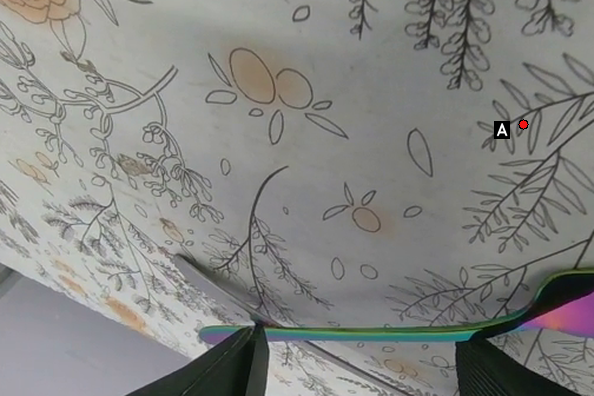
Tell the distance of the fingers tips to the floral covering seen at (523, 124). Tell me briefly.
The floral covering seen at (523, 124) is 0.082 m away.

